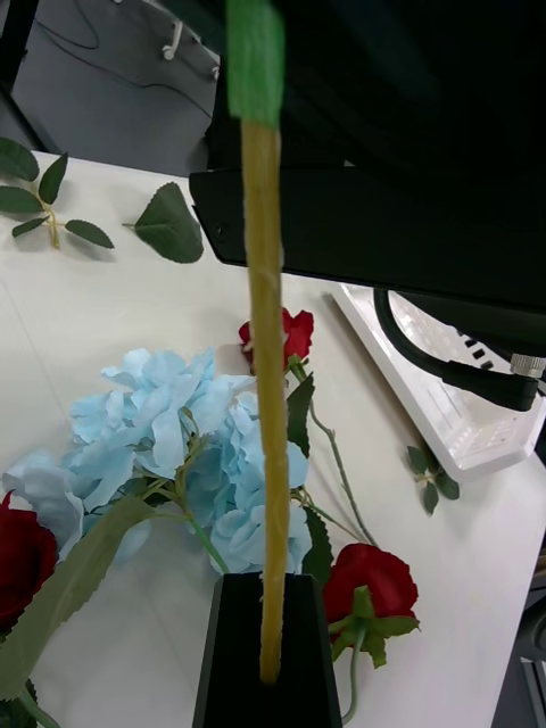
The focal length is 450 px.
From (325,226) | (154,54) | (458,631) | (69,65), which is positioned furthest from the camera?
(154,54)

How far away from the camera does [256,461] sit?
31.5 centimetres

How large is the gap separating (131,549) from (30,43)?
2.288m

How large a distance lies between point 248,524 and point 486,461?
1.325 feet

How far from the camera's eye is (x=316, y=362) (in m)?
0.584

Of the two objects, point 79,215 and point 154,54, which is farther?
point 154,54

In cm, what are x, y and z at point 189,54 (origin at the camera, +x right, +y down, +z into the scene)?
(-52.0, -199.3, 283.1)

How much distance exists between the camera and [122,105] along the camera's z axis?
2.041 meters

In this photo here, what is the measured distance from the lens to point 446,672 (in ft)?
1.468

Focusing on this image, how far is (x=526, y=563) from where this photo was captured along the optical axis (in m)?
0.672

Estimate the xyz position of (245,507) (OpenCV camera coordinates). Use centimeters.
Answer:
(-1.8, 10.1, 31.4)

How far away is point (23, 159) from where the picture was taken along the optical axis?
1.355 feet

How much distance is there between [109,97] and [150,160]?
1.227 ft

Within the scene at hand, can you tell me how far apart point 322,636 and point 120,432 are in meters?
0.176

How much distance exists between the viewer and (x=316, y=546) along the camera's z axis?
1.080 feet

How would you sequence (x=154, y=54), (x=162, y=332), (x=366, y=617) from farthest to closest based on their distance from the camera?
(x=154, y=54) → (x=162, y=332) → (x=366, y=617)

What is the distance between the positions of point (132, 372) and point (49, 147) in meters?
1.653

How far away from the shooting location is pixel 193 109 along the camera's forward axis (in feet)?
8.183

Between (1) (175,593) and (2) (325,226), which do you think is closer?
(2) (325,226)

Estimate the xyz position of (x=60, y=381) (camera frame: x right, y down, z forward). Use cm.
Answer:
(-16.2, 1.3, 34.3)

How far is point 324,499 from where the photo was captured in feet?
1.517

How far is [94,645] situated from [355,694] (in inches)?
8.37

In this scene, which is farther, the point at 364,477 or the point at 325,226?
the point at 364,477
